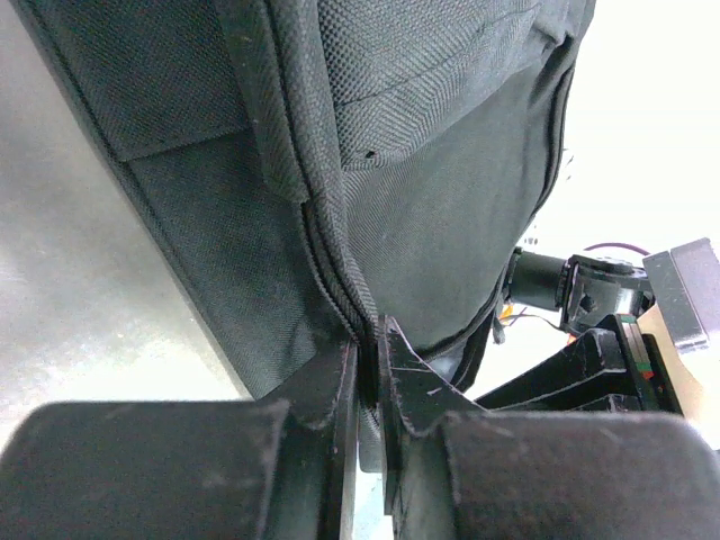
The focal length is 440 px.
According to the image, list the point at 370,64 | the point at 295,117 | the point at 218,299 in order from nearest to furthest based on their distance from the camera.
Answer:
1. the point at 295,117
2. the point at 370,64
3. the point at 218,299

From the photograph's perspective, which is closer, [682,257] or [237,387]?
[682,257]

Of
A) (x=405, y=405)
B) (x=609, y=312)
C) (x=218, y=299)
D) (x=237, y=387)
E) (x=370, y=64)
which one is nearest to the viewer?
(x=405, y=405)

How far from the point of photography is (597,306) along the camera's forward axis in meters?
0.427

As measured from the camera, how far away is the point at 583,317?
0.438m

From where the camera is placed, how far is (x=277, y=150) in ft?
0.363

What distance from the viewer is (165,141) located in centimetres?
12.7

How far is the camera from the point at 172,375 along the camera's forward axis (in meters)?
0.175

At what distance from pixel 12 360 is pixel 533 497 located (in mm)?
152

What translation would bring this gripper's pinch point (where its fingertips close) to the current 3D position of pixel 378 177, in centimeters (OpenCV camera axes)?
(0.5, -6.2, 5.4)

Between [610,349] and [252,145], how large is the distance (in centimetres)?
16.8

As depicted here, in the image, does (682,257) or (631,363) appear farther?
(631,363)

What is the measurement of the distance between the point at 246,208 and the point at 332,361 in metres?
0.063

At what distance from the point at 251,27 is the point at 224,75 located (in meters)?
0.026

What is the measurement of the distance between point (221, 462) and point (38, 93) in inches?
5.28

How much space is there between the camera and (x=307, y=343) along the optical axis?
166mm

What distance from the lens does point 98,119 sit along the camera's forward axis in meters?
0.122

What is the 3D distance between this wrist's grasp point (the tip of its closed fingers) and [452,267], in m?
0.165

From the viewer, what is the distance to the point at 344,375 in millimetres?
95

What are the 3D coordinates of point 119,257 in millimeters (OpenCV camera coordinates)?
(-83, -5, 148)

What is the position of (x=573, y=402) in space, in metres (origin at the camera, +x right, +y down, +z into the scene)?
(0.094, 0.059, 0.197)

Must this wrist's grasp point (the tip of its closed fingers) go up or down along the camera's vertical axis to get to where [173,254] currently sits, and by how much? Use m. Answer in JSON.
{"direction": "up", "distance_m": 0.024}

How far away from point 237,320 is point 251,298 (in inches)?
0.41

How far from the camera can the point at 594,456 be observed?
0.104ft

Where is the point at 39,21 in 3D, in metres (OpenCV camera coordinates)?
(-0.081, -0.062, 0.109)

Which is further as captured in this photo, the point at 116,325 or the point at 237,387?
the point at 237,387

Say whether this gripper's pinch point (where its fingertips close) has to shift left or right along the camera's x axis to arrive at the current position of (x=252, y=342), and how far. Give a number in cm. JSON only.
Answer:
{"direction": "left", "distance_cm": 4.3}
